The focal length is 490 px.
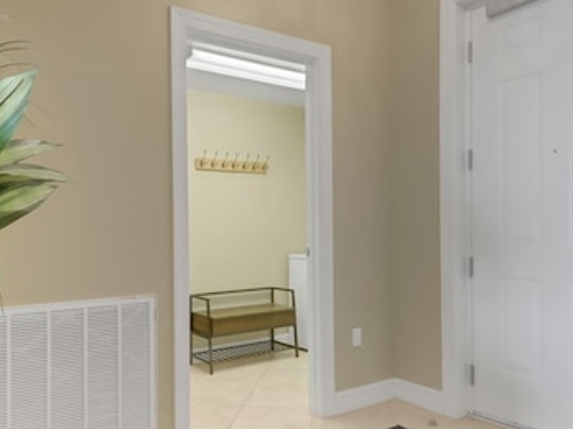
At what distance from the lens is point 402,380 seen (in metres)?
3.04

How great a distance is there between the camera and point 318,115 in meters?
2.87

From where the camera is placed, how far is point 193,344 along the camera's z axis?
166 inches

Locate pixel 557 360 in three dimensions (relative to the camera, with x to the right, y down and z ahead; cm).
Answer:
(133, 73, 247)

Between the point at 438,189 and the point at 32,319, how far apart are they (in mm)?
2231

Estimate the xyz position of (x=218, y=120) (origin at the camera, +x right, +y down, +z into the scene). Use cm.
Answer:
(-66, -87, 467)

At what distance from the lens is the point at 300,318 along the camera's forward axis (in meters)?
4.50

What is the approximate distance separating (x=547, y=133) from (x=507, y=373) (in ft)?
4.10

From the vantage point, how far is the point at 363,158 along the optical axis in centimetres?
304

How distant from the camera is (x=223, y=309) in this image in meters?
4.18

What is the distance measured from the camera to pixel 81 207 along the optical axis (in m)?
2.00

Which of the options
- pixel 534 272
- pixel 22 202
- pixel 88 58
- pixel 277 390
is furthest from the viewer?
pixel 277 390

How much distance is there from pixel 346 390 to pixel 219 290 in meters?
1.93

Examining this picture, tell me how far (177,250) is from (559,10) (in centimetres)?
216

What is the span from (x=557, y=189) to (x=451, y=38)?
3.35 ft

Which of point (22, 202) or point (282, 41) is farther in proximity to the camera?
point (282, 41)

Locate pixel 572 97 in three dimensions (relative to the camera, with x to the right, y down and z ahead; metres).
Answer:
(1.33, -0.54, 2.48)

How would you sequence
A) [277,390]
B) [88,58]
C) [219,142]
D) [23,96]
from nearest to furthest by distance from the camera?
[23,96], [88,58], [277,390], [219,142]

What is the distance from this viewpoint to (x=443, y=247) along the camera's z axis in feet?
9.40

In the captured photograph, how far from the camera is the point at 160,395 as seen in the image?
2.15 meters

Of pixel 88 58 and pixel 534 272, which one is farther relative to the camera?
pixel 534 272

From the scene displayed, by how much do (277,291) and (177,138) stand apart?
280 centimetres

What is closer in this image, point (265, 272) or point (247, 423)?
point (247, 423)
